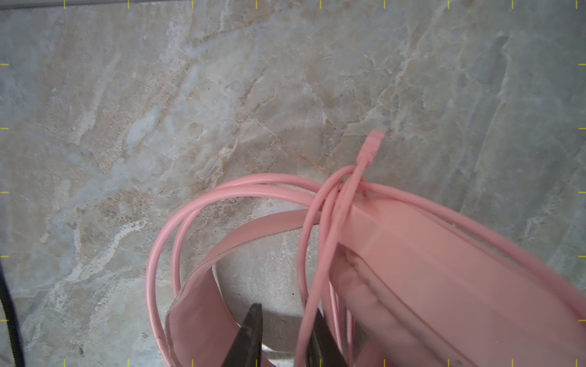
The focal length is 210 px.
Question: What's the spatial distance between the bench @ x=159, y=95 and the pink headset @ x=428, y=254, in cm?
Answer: 19.4 cm

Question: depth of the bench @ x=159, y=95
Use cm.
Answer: 16.0 cm

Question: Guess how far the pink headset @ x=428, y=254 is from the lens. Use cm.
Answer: 7.0 cm

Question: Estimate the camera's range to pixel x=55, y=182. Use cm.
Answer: 17.5 cm

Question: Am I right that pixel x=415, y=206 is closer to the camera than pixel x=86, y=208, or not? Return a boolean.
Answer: true

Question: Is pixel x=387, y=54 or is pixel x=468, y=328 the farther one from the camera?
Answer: pixel x=387, y=54

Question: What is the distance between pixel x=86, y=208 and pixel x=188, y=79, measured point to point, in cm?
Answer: 13.3 cm

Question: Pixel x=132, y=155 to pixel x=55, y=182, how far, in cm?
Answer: 7.4 cm

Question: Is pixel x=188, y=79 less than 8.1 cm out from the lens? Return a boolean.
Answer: false

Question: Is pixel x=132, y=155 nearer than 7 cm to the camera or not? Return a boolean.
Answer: false

